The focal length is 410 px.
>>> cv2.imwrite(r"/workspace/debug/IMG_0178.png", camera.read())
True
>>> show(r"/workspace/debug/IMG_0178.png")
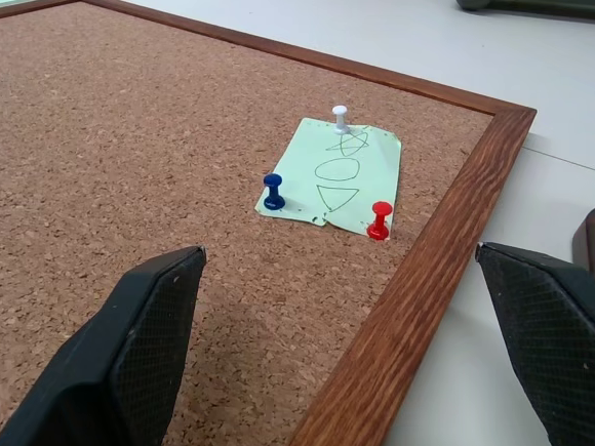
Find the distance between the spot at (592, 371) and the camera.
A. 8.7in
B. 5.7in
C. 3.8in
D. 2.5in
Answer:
D
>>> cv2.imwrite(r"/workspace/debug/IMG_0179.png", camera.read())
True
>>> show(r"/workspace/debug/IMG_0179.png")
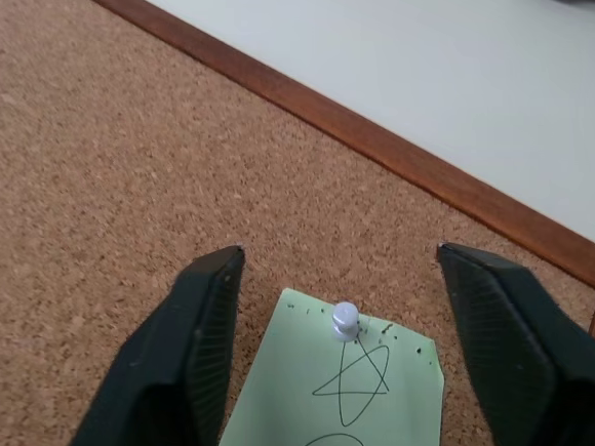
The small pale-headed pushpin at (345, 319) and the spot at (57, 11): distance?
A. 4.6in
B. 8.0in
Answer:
B
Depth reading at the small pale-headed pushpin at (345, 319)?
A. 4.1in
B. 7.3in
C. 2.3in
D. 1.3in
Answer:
A
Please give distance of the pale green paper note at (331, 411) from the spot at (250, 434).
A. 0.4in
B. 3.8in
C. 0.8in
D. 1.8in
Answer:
C
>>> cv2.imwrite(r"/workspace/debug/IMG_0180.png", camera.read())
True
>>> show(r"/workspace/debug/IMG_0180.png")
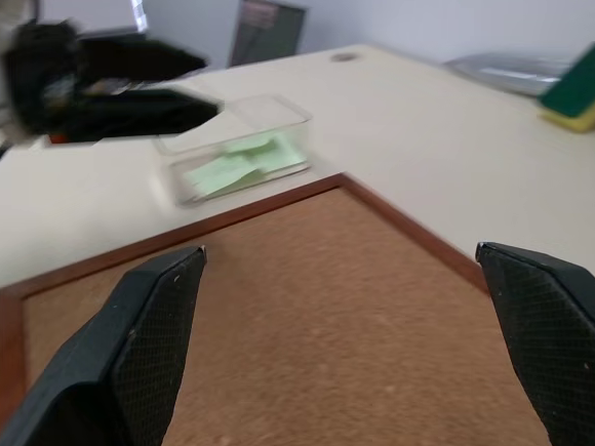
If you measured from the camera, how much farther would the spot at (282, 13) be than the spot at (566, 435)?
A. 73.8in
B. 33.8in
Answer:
B
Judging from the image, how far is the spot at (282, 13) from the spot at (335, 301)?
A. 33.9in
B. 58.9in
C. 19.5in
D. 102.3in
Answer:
A
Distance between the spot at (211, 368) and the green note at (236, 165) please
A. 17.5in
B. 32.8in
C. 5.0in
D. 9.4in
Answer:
D
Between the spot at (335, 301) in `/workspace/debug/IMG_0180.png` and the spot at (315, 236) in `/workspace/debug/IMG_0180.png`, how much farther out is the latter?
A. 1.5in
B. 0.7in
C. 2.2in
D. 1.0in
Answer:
C
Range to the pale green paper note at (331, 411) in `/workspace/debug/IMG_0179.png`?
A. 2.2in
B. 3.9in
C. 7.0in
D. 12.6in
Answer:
B
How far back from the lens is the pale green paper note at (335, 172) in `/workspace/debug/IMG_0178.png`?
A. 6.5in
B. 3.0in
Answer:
A
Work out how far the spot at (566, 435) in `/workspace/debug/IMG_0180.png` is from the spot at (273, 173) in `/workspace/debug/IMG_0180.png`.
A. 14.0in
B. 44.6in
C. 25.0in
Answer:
A
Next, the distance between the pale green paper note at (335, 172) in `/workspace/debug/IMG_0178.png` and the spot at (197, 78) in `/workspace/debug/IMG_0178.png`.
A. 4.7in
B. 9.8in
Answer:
A
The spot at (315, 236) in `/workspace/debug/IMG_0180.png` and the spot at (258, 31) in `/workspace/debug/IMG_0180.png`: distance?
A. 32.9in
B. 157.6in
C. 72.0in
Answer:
A
